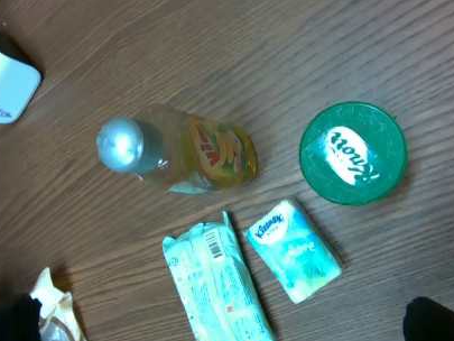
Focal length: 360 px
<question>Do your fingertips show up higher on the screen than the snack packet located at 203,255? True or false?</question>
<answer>False</answer>
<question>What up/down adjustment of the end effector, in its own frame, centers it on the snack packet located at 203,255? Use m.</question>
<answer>down: 0.133</answer>
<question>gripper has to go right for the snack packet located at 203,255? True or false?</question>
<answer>False</answer>
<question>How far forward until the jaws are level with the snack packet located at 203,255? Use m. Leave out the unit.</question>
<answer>0.209</answer>
